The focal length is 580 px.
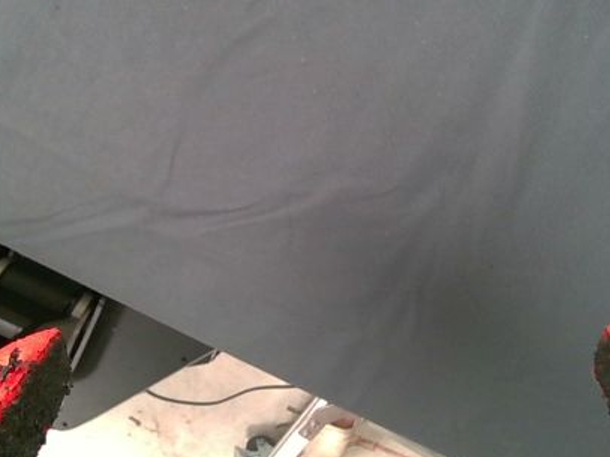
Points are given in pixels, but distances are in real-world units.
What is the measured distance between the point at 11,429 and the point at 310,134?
258mm

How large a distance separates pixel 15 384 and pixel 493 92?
0.288 metres

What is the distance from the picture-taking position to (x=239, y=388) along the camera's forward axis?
1.287 meters

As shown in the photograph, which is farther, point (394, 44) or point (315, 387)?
point (315, 387)

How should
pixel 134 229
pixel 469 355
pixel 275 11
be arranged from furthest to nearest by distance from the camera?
pixel 469 355 → pixel 134 229 → pixel 275 11

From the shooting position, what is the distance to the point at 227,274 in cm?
34.5

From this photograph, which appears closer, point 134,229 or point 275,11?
point 275,11

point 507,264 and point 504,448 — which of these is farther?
point 504,448

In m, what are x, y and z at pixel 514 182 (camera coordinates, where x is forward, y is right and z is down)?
(0.329, 0.119, -0.027)

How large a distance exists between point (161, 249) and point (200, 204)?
0.121 ft

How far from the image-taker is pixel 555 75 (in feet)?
1.010

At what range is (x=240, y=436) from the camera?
1.323m

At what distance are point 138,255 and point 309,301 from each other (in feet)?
0.347

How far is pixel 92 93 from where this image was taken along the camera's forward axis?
0.309m

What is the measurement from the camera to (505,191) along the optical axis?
0.331 m

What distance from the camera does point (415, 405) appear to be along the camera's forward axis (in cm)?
37.4

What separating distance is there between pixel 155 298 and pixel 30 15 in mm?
174

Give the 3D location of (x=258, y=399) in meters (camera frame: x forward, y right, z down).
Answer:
(1.294, -0.104, 0.378)

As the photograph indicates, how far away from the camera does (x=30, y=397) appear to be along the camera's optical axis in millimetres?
84

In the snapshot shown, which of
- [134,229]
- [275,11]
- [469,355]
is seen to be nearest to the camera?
[275,11]

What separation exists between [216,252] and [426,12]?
17.7 cm

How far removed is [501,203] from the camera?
1.092ft

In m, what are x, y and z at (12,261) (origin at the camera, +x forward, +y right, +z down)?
(0.877, -0.453, 0.051)
